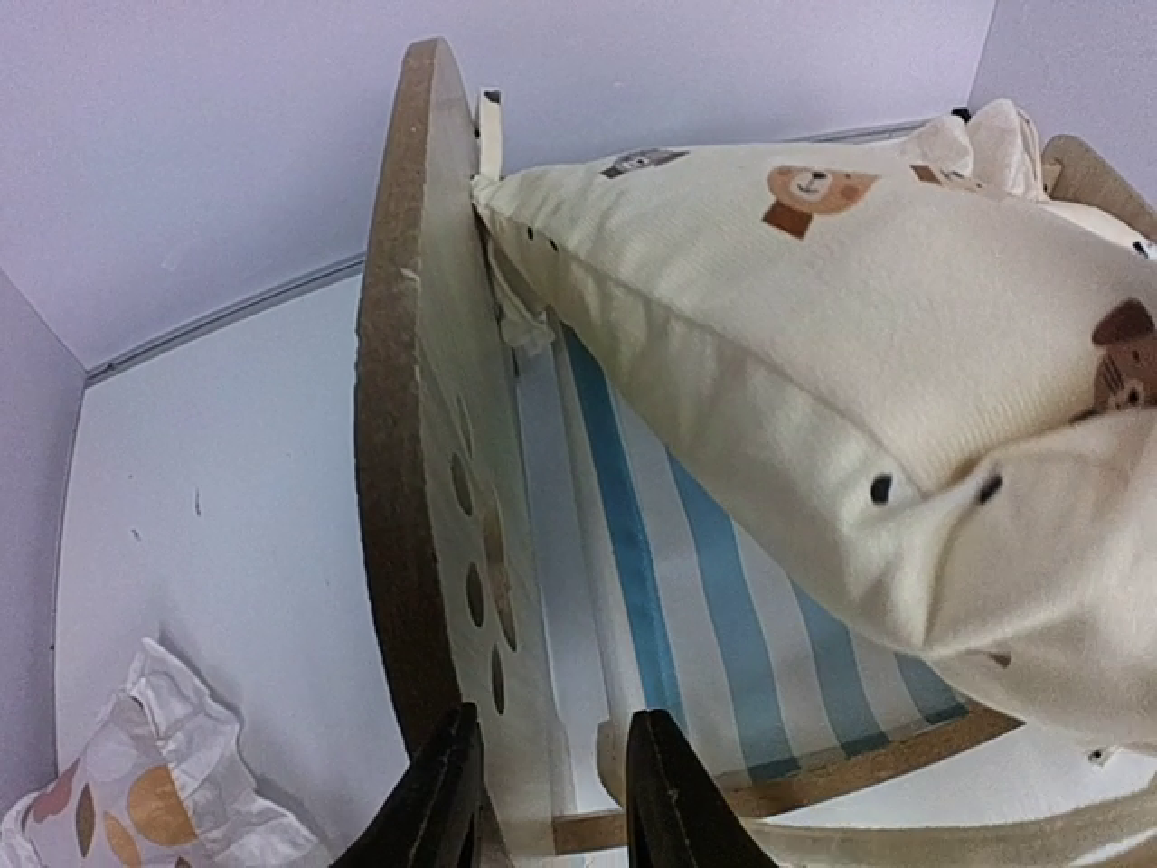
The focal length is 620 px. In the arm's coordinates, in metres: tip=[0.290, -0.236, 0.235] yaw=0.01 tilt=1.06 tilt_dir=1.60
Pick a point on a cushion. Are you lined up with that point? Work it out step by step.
Cushion: at (158, 791)
Spot straight below the gripper: (582, 784)
Gap right in the image ≈ -0.225 m
Gap up in the image ≈ -0.033 m
Image right, in the arm's axes = (cos(yaw), sin(yaw)) = (cos(0.01), sin(0.01)) = (1.000, 0.010)
Image up, in the arm's axes = (-sin(yaw), cos(yaw)) = (-0.010, 1.000)
Move = gap right × image right + gap up × image up = -0.225 × (1.000, 0.010) + (-0.033) × (-0.010, 1.000) = (-0.225, -0.035) m
Target = tip + move = (0.290, -0.236) + (-0.225, -0.035) = (0.065, -0.271) m
Length of the move = √((-0.225)² + (-0.035)²) = 0.228 m
Lined up (within 0.02 m)? 0.228 ≥ 0.02, so no
